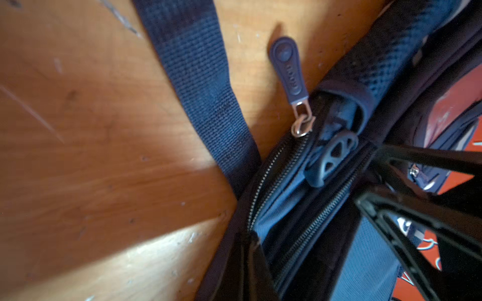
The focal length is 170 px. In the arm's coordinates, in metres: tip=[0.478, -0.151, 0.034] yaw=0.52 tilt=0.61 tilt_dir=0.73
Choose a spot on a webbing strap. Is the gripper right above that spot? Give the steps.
Webbing strap: pixel (201, 78)
Spot straight below the gripper: (228, 223)
Offset right in the image ≈ -0.012 m
Offset up in the image ≈ 0.081 m
Image right, in the arm's axes = (cos(yaw), sin(yaw)) = (cos(0.52), sin(0.52)) = (0.868, 0.497)
Image up, in the arm's axes = (-sin(yaw), cos(yaw)) = (-0.497, 0.868)
Move = offset right · image right + offset up · image up = -0.012 · (0.868, 0.497) + 0.081 · (-0.497, 0.868) = (-0.051, 0.064) m
Goal = tip + move = (0.478, -0.151) + (-0.051, 0.064) = (0.427, -0.087) m
Distance to move = √((-0.051)² + 0.064²) = 0.082 m
Lined up (within 0.02 m)? 0.082 ≥ 0.02, so no
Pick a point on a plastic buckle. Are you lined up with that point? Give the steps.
Plastic buckle: pixel (332, 156)
Spot straight below the gripper: (228, 223)
Offset right in the image ≈ 0.046 m
Offset up in the image ≈ 0.044 m
Image right, in the arm's axes = (cos(yaw), sin(yaw)) = (cos(0.52), sin(0.52)) = (0.868, 0.497)
Image up, in the arm's axes = (-sin(yaw), cos(yaw)) = (-0.497, 0.868)
Move = offset right · image right + offset up · image up = 0.046 · (0.868, 0.497) + 0.044 · (-0.497, 0.868) = (0.018, 0.061) m
Goal = tip + move = (0.478, -0.151) + (0.018, 0.061) = (0.496, -0.090) m
Distance to move = √(0.018² + 0.061²) = 0.064 m
Lined up (within 0.02 m)? 0.064 ≥ 0.02, so no
